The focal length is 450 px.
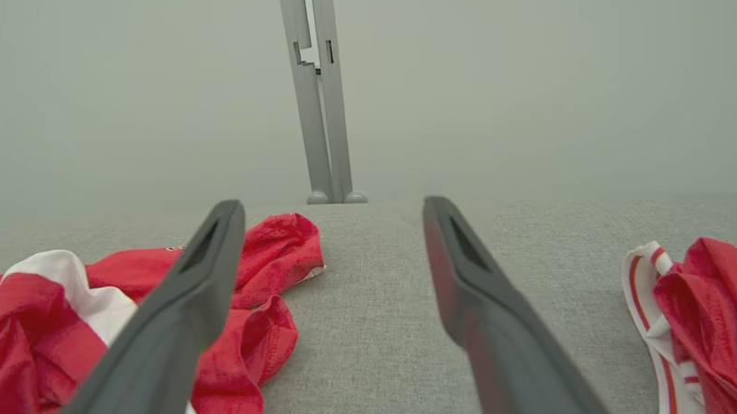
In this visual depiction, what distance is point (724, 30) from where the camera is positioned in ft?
2.107

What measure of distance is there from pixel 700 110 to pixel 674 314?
1.904ft

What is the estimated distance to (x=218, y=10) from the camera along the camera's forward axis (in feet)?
2.239

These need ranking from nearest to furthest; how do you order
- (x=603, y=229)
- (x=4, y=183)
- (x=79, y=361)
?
(x=79, y=361) < (x=603, y=229) < (x=4, y=183)

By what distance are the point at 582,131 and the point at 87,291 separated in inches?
27.43

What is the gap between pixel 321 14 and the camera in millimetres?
670

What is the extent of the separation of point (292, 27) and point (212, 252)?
0.671m

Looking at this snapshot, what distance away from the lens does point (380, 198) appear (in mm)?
806

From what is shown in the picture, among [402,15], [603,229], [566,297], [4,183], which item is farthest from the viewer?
[4,183]

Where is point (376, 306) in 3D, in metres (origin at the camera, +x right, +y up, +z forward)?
(0.005, -0.070, 0.331)

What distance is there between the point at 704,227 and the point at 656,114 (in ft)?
1.206

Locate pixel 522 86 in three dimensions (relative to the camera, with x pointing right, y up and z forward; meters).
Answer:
(0.231, 0.183, 0.699)

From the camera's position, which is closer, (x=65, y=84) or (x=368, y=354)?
(x=368, y=354)

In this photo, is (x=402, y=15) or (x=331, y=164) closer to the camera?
(x=402, y=15)

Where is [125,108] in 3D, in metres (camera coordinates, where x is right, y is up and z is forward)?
(-0.447, 0.181, 0.774)

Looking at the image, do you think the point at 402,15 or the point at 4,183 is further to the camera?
the point at 4,183

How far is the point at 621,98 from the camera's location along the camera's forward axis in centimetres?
69.6

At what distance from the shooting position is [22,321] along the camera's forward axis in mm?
245

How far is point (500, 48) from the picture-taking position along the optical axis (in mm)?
675

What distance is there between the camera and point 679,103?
694mm

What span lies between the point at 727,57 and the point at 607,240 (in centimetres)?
46.8

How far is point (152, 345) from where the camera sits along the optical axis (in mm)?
70

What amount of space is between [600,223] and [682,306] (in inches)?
6.77
